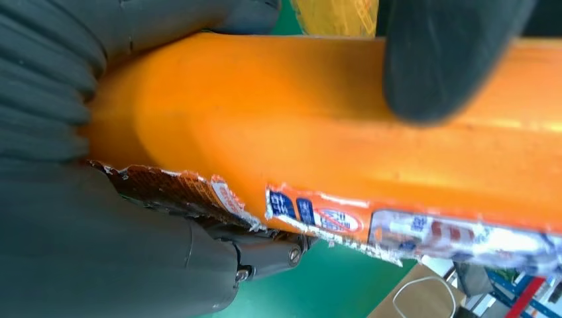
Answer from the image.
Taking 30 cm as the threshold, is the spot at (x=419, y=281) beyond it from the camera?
yes
